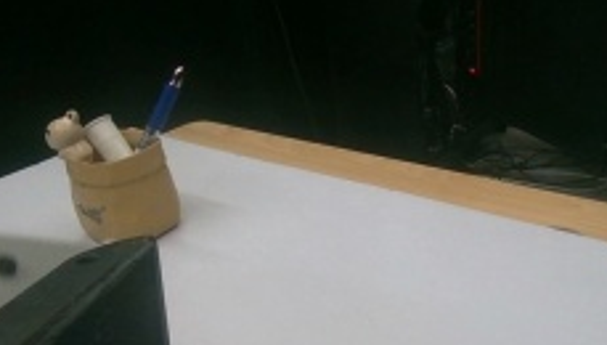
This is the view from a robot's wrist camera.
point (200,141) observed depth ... 75 centimeters
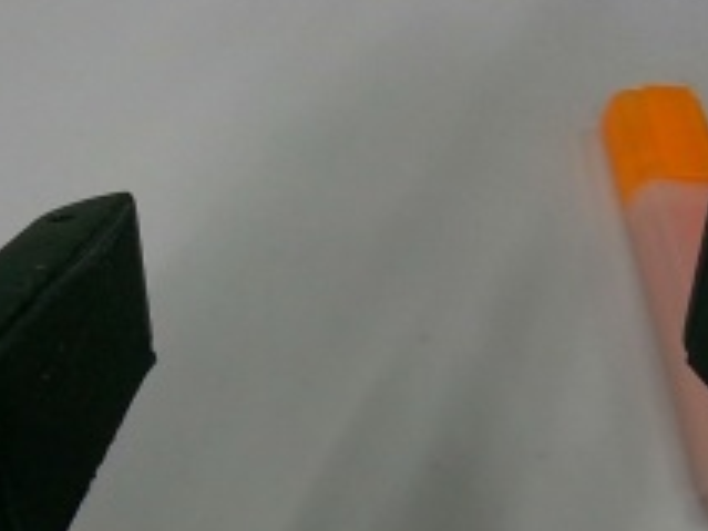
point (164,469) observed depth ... 14 centimeters
